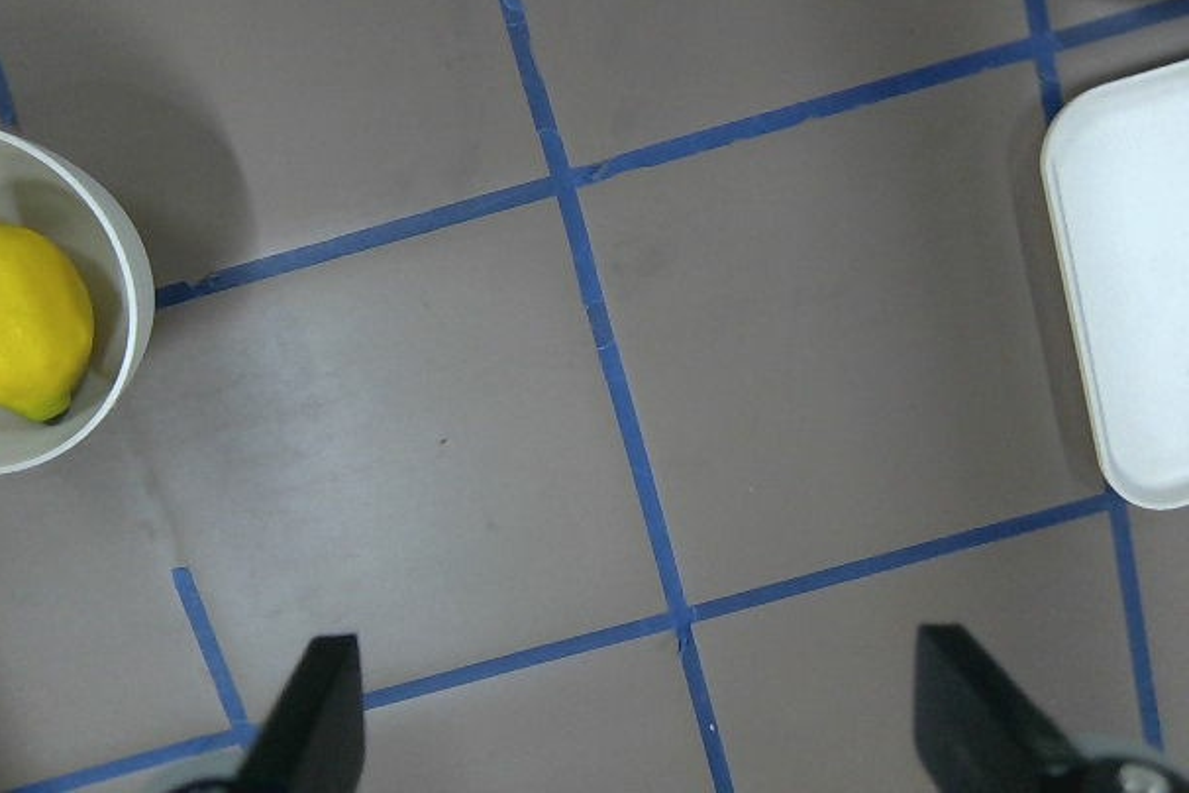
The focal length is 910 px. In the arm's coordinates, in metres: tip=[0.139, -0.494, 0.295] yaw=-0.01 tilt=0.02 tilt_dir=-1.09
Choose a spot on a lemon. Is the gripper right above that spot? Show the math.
Lemon: pixel (6, 318)
Where the gripper would land: (586, 362)
Gap right in the picture ≈ -0.249 m
Gap up in the picture ≈ 0.036 m
Picture right, in the arm's axes = (cos(yaw), sin(yaw)) = (cos(-0.01), sin(-0.01)) = (1.000, -0.010)
Picture up, in the arm's axes = (-sin(yaw), cos(yaw)) = (0.010, 1.000)
Move = gap right × picture right + gap up × picture up = -0.249 × (1.000, -0.010) + 0.036 × (0.010, 1.000) = (-0.249, 0.038) m
Goal = tip + move = (0.139, -0.494) + (-0.249, 0.038) = (-0.110, -0.456) m
Length of the move = √((-0.249)² + 0.038²) = 0.252 m
Lined up (within 0.02 m)? 0.252 ≥ 0.02, so no
